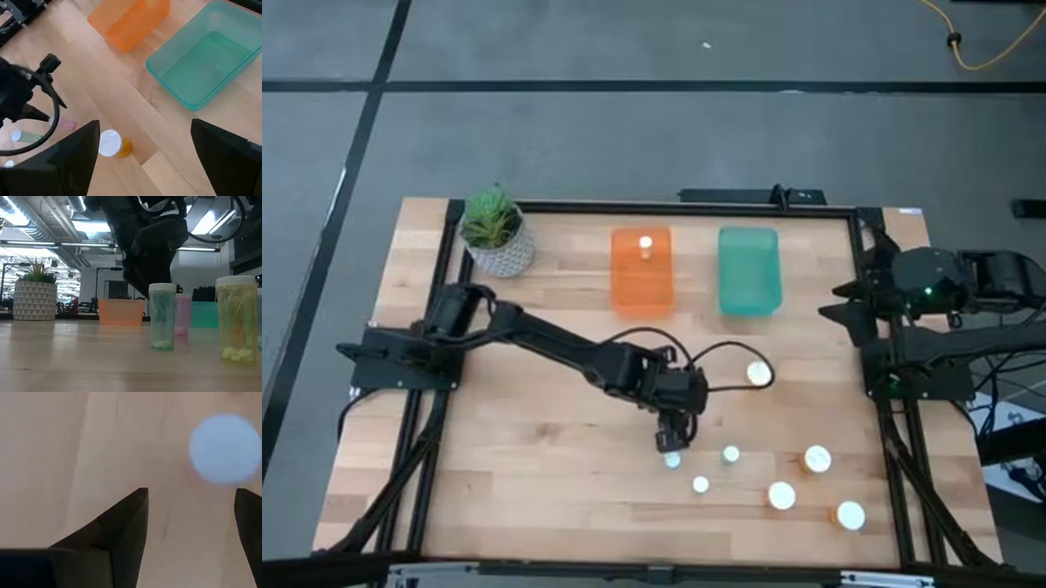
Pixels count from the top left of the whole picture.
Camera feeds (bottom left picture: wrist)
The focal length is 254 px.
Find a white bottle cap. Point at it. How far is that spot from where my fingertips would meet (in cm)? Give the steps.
Where the fingertips would meet: pixel (191, 504), depth: about 11.0 cm
White bottle cap: pixel (225, 449), depth: about 14.7 cm
Forward = object depth - fingertip depth = 14.7 - 11.0 = 3.7 cm
Right of the fingertips: about 2.3 cm
Down from the fingertips: about -2.5 cm
Total distance = sqrt(forward^2 + right^2 + down^2) = sqrt(3.7^2 + 2.3^2 + (-2.5)^2) = 5.0 cm
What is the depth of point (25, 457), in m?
0.145
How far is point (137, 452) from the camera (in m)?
0.147
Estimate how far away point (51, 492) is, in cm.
14.3
